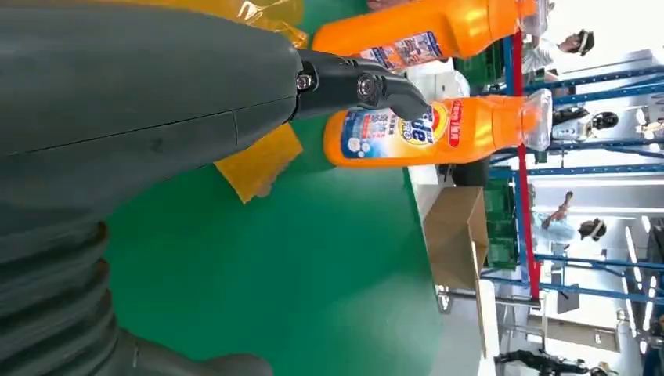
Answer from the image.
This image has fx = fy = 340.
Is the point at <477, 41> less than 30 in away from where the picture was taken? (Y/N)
Y.
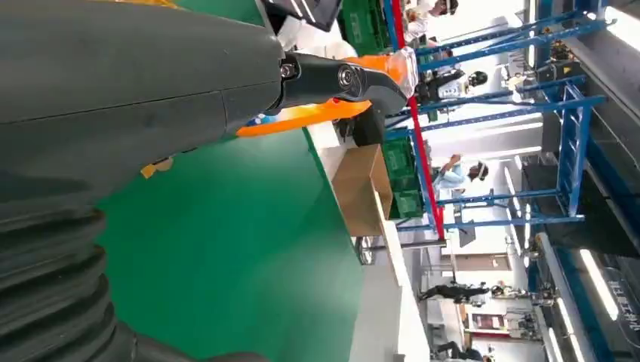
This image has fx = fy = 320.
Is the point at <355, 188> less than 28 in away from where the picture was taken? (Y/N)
N.
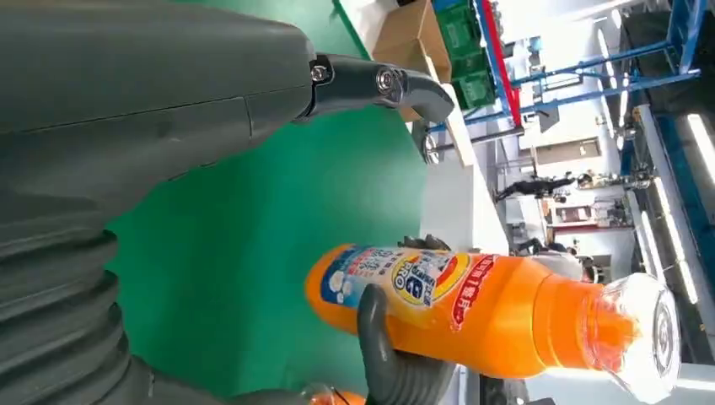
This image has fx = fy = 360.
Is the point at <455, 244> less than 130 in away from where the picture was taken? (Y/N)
Y.
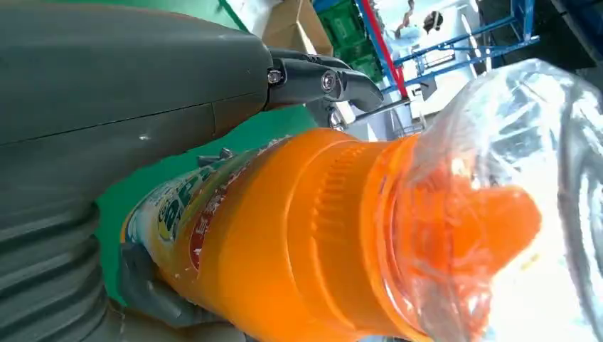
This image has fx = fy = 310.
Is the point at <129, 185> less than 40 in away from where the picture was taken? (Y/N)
Y.
